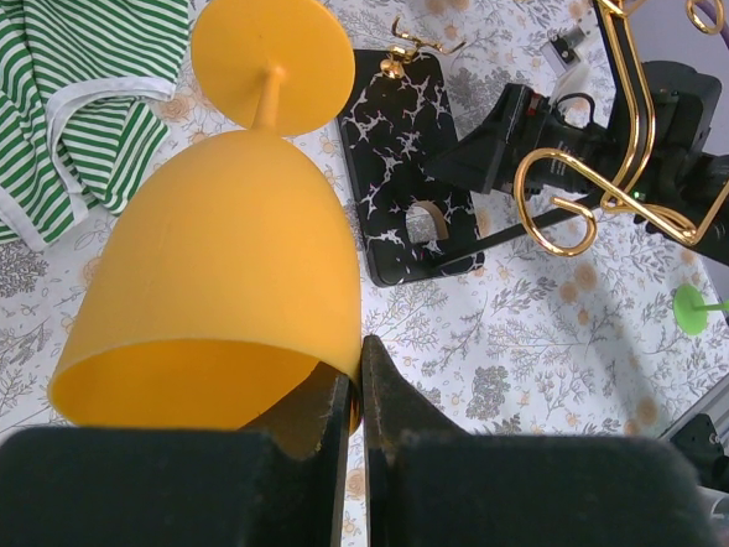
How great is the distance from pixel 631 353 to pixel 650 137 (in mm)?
382

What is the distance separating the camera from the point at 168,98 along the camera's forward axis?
453 mm

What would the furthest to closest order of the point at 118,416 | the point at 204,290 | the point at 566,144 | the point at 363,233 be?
the point at 363,233, the point at 566,144, the point at 118,416, the point at 204,290

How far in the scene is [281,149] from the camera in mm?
150

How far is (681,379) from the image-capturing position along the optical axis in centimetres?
68.3

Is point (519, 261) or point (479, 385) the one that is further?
point (519, 261)

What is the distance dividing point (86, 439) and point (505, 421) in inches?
22.45

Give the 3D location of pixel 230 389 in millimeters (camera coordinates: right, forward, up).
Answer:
(-44, 157, -38)

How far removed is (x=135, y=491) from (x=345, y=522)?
484mm

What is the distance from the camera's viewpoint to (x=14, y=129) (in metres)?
0.38

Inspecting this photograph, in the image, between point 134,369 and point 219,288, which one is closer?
point 219,288

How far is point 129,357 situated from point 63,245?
0.32m

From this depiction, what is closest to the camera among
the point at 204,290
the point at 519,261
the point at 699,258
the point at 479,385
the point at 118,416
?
the point at 204,290

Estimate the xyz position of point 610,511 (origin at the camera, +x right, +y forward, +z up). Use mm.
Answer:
(16, 31, -16)

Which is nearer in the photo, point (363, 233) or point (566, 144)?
point (566, 144)

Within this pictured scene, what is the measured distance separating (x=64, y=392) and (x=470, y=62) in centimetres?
62.2

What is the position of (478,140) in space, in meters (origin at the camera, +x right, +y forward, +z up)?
(0.107, 0.455, 0.125)

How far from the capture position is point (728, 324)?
29.56 inches

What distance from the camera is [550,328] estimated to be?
1.969 feet

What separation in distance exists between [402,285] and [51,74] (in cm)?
37.4

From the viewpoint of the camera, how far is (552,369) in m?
0.59

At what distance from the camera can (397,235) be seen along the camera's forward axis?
0.52 meters

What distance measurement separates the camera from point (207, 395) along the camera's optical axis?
154mm
